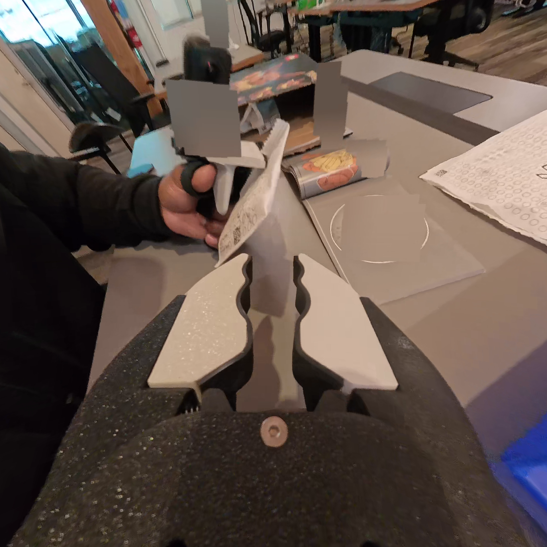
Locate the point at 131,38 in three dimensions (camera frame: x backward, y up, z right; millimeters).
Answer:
(-2143, 2199, -1324)

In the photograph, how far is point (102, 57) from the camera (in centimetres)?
176.1

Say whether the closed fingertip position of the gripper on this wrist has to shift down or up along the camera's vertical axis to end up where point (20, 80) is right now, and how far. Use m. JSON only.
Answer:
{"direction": "up", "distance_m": 1.938}

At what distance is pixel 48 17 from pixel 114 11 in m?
1.905

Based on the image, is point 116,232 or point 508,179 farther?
point 116,232

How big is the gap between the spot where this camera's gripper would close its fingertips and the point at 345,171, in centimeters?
23.4

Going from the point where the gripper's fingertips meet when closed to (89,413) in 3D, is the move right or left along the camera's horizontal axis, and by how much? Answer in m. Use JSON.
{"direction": "left", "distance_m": 0.044}

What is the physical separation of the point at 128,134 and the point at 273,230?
4.133 metres

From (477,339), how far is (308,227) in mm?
206

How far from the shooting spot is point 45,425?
202mm

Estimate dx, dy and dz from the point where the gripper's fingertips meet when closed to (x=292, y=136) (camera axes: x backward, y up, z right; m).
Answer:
(-0.326, 0.271, 0.040)

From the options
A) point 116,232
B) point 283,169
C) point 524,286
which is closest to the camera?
point 524,286

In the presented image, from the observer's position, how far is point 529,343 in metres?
0.178

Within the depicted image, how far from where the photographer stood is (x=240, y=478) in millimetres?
43

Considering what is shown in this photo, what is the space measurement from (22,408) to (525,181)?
1.717ft

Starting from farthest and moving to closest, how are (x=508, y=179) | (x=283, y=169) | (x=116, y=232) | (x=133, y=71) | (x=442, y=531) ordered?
(x=133, y=71)
(x=283, y=169)
(x=116, y=232)
(x=508, y=179)
(x=442, y=531)

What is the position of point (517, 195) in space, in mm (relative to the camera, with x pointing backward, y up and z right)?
(-238, 82, 253)

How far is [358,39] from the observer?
7.982ft

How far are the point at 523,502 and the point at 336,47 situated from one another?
476.0 centimetres

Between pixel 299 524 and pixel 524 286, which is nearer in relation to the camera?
pixel 299 524

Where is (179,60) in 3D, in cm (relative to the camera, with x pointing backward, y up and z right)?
(-204.2, 189.2, -83.3)

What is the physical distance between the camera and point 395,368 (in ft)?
0.221

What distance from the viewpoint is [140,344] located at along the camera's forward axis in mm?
73

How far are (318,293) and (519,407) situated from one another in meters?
0.182

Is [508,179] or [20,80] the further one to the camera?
[20,80]

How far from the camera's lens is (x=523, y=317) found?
0.621 feet

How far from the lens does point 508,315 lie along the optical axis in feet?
0.631
